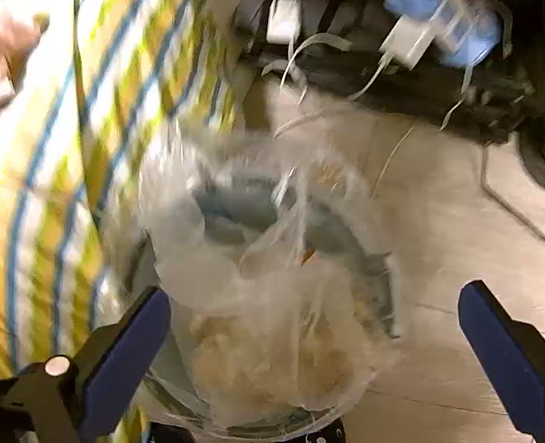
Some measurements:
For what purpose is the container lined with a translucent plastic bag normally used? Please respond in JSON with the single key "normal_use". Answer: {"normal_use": "collecting waste"}
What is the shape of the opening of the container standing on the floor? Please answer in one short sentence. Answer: The opening of the container is round.
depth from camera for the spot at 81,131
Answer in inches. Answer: 11.5 inches
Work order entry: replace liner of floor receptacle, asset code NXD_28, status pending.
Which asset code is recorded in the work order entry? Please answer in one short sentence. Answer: The recorded asset code is NXD_28.
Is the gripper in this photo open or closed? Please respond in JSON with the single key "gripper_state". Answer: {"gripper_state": "open"}
